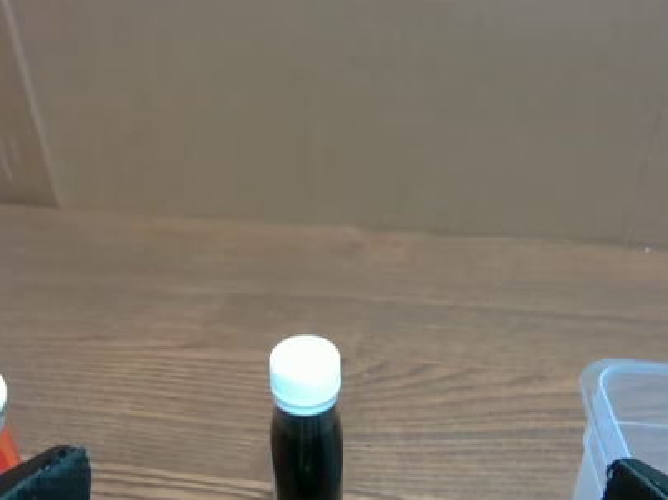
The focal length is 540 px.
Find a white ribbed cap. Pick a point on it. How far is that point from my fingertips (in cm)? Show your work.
Where the fingertips would meet: pixel (339, 478), depth ≈ 9.5 cm
White ribbed cap: pixel (304, 358), depth ≈ 22.1 cm
Ahead = object depth − fingertip depth = 22.1 − 9.5 = 12.6 cm
Right of the fingertips ≈ -1.6 cm
Down from the fingertips ≈ -0.5 cm
Total distance = √(ahead² + right² + down²) = √(12.6² + (-1.6)² + (-0.5)²) = 12.7 cm
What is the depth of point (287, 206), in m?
0.626
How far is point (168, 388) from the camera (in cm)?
37.1
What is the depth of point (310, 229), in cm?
61.8
